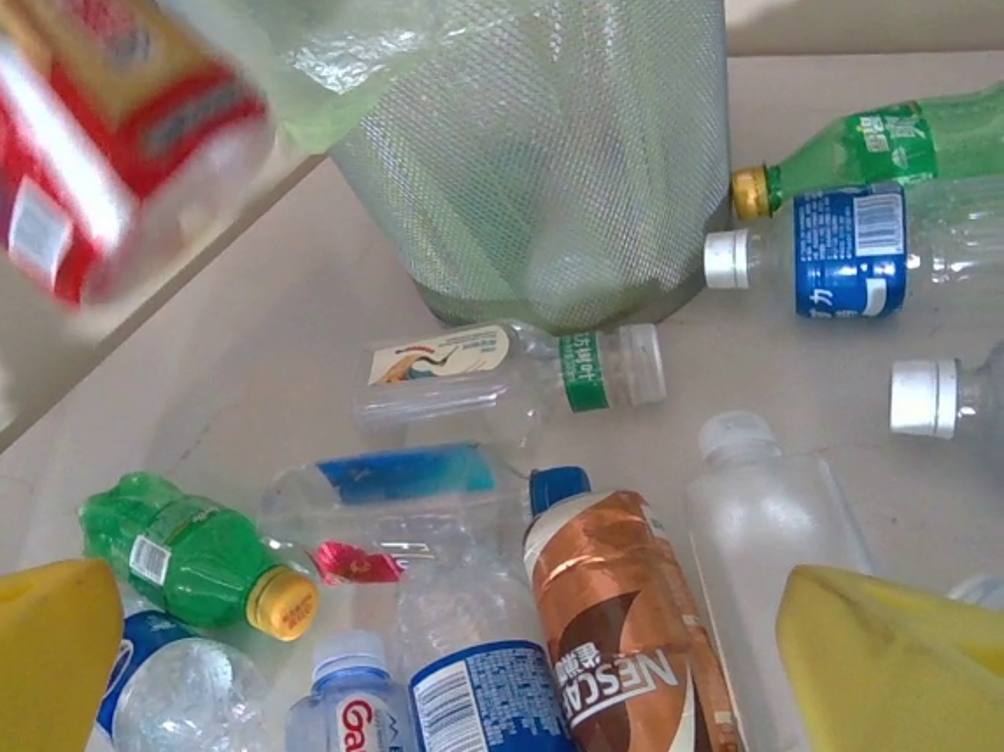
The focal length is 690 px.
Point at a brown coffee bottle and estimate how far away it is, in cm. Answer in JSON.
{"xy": [619, 651], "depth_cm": 23.0}
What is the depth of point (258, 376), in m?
0.519
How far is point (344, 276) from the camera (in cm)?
56.6
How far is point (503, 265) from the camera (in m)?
0.362
